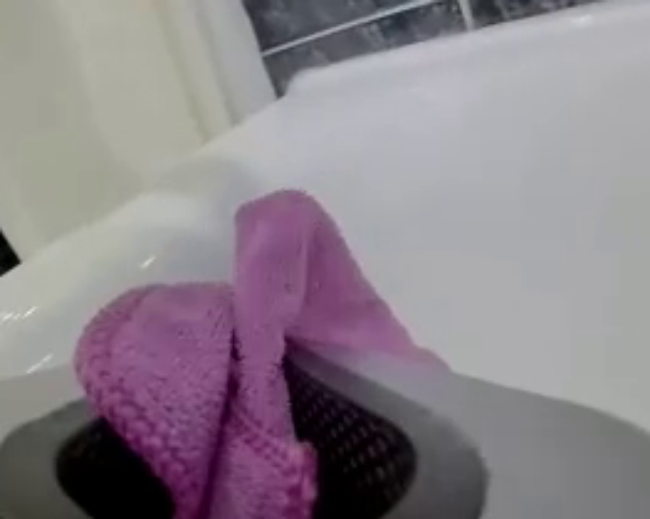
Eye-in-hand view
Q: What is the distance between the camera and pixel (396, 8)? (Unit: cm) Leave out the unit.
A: 21.2
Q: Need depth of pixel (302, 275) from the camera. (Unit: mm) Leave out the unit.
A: 108
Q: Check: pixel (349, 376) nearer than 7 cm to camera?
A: Nope
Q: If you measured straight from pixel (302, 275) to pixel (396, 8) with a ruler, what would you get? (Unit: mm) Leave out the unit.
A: 204
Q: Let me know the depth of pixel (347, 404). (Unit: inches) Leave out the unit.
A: 3.3
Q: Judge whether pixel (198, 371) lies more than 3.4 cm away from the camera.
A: Yep
